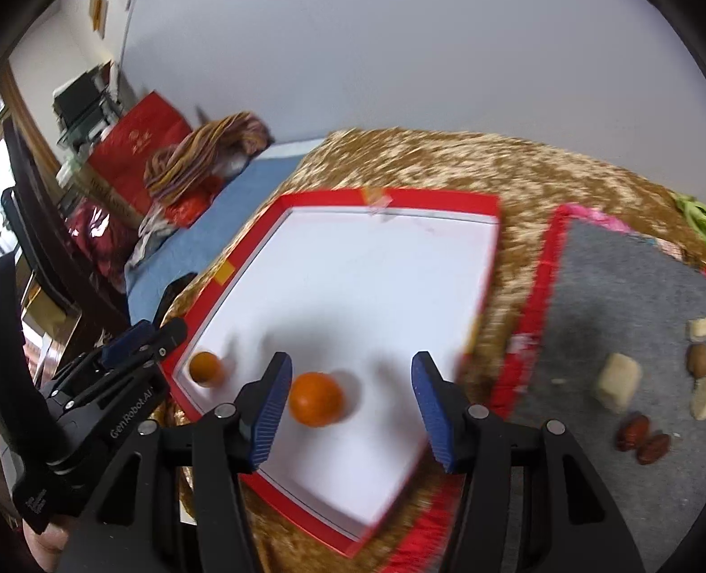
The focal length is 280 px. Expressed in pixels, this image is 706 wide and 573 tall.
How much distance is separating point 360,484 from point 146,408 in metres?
0.12

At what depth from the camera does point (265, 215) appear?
32.1cm

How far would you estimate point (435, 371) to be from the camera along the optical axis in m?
0.10

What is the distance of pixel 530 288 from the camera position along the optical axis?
16.1 centimetres

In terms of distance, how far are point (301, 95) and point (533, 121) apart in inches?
15.58

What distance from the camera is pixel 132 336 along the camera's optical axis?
0.16 meters

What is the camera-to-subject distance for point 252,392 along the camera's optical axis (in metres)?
0.09

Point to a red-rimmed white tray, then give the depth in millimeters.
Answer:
(442, 201), 227 millimeters

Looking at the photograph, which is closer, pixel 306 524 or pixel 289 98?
pixel 306 524

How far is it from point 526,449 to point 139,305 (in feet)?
1.82

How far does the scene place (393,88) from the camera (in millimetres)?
319

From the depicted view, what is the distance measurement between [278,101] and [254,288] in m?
0.43

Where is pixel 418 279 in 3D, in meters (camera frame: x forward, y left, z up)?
(0.208, -0.050, 0.005)

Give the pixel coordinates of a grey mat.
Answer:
(621, 307)

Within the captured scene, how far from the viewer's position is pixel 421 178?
28.0 centimetres

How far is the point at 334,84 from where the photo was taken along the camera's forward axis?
36.5 centimetres

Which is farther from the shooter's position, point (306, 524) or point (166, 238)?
point (166, 238)

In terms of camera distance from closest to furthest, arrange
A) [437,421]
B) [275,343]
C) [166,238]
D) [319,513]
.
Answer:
[437,421] < [319,513] < [275,343] < [166,238]

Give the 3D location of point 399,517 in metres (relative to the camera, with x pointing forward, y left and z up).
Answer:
(0.111, -0.026, -0.127)
